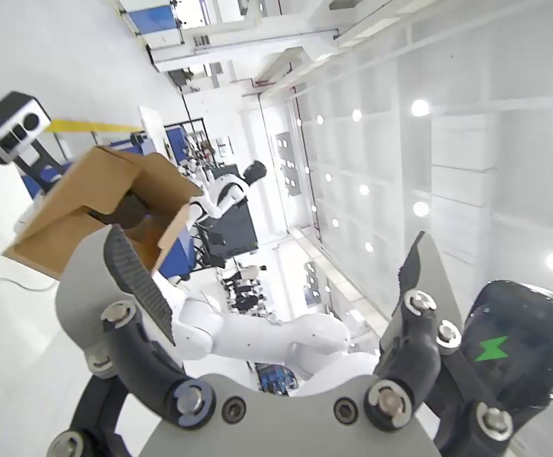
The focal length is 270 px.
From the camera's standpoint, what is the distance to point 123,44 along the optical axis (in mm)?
4390

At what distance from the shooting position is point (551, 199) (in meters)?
3.398

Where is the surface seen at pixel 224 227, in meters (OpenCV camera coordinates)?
(-1.083, -0.016, 5.620)

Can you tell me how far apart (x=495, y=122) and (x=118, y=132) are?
5.470 meters

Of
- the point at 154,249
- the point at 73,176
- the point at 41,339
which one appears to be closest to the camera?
the point at 73,176

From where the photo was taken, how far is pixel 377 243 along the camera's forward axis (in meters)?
6.764

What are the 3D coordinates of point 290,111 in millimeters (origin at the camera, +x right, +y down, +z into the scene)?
(411, -3472, 7756)

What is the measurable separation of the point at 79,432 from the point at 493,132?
5461 millimetres

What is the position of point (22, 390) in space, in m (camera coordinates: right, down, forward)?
(-0.408, 0.259, 0.404)

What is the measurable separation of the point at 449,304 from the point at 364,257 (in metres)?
7.689

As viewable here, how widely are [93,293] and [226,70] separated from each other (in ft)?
27.077

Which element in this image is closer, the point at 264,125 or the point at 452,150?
the point at 452,150

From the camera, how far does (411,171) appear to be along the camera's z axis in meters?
5.499

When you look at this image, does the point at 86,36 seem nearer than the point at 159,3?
Yes

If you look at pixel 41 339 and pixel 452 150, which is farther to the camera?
pixel 452 150

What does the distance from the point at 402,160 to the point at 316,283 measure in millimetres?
4379

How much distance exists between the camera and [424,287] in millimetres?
89

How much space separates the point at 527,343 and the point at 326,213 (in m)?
8.180

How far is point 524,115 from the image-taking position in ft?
11.374

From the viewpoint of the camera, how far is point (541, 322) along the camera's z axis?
337 millimetres

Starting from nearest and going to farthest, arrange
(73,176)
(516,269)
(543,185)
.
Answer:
(73,176), (543,185), (516,269)

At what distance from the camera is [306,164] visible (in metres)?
8.355

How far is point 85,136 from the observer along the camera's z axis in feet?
7.953
